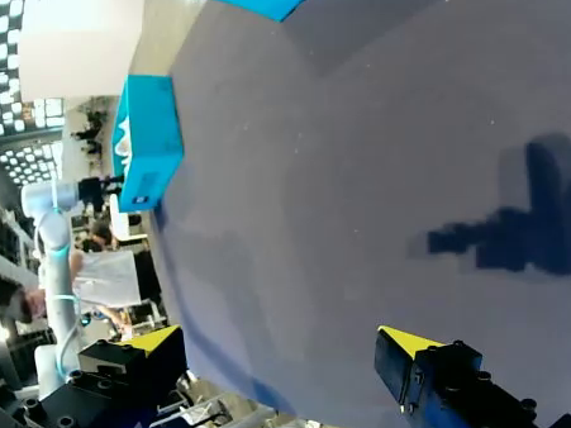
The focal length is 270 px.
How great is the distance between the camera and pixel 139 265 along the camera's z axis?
156.1 cm

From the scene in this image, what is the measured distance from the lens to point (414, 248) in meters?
0.248

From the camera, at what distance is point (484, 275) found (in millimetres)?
193

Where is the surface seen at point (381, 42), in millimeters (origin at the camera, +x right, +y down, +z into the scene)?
(107, -193, 238)

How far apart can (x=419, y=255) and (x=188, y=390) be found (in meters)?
5.258

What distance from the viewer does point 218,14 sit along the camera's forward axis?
0.471 meters

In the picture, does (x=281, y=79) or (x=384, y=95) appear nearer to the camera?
(x=384, y=95)

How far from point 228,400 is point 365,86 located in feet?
11.717

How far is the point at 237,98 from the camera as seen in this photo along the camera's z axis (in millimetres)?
440

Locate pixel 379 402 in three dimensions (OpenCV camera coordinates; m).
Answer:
(0.132, 0.256, 0.283)

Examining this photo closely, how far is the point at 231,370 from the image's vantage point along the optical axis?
606mm

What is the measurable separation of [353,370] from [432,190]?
0.259m

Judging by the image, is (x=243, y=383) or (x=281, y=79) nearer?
(x=281, y=79)

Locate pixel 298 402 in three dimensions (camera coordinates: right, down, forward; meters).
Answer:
(0.026, 0.355, 0.413)

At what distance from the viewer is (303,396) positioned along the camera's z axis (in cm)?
40.1

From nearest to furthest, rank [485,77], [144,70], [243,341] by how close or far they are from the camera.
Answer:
[485,77] → [243,341] → [144,70]

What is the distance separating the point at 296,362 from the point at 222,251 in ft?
0.875

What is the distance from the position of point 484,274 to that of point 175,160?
676mm

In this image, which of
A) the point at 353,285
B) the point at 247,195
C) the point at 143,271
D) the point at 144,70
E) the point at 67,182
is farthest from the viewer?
the point at 144,70

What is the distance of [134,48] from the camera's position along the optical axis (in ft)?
14.384

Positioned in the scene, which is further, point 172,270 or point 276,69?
point 172,270

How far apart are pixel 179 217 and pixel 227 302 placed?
28.9 centimetres

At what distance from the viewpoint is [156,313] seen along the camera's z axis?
12.984 ft
